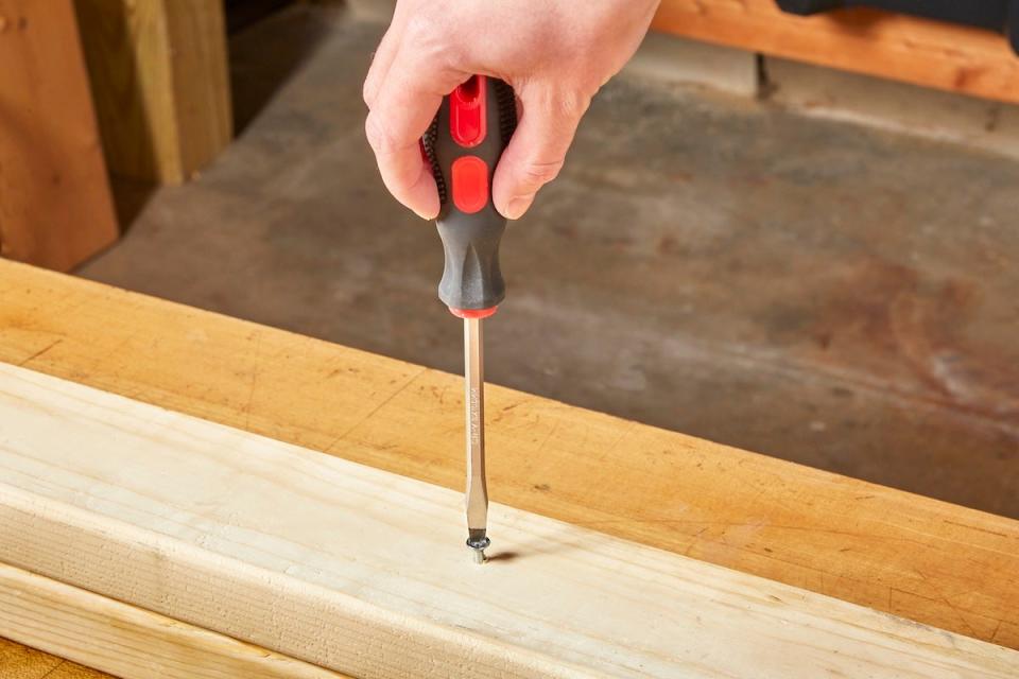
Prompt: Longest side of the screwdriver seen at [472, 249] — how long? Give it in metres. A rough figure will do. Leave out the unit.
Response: 0.20

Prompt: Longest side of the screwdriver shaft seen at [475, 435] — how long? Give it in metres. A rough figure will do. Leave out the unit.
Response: 0.11

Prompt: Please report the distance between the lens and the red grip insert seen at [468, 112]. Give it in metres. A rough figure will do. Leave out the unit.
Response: 0.74

